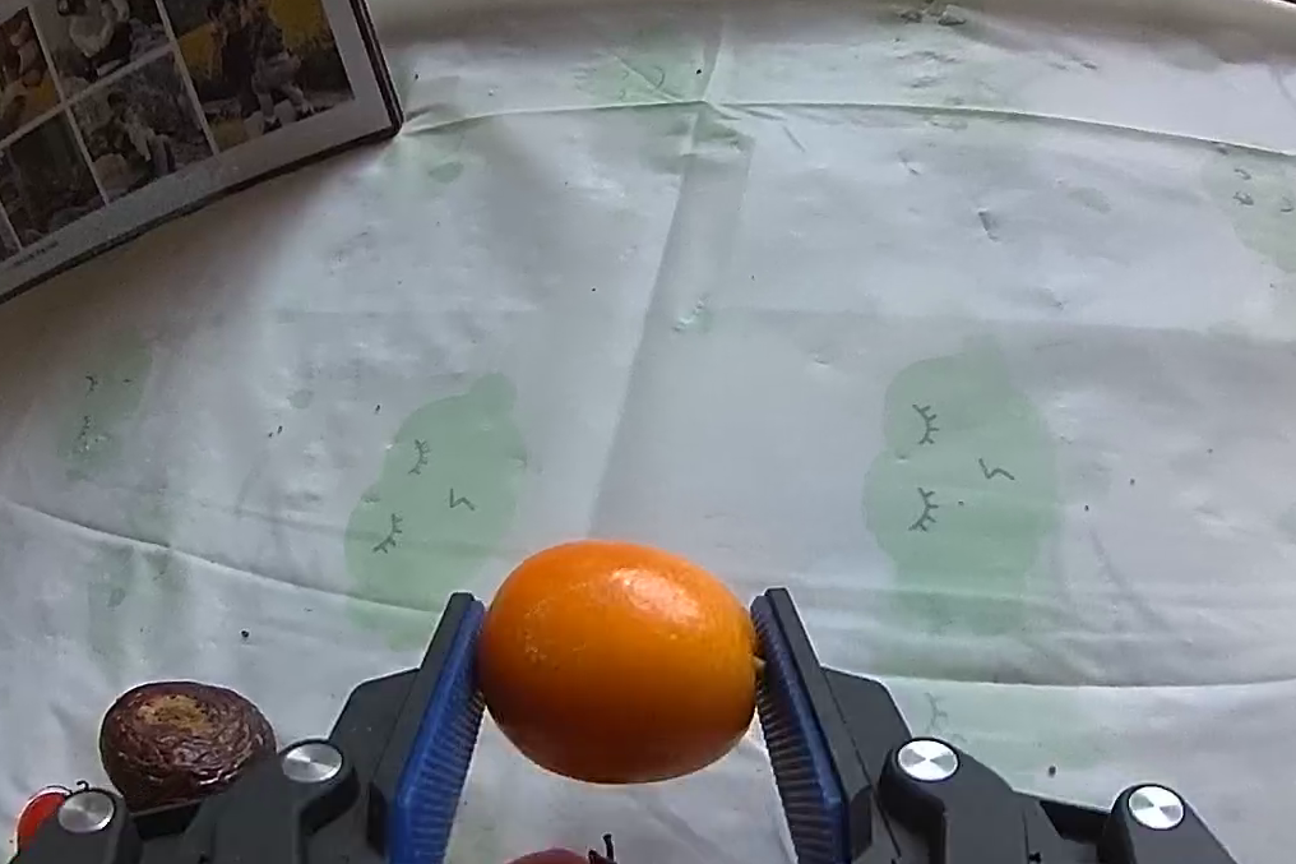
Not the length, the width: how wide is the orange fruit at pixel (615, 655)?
3.9 centimeters.
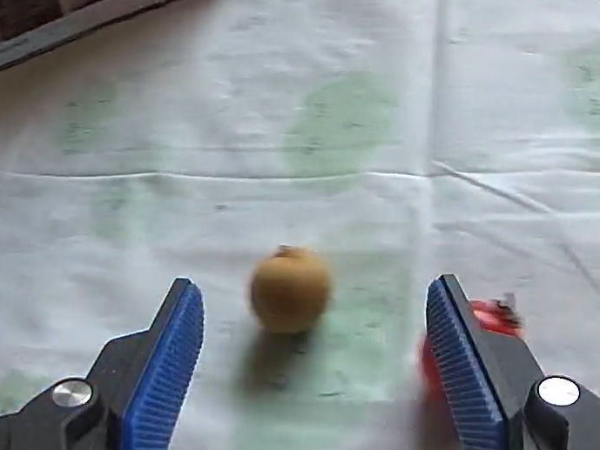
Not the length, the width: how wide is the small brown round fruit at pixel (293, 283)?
2.5 centimeters.
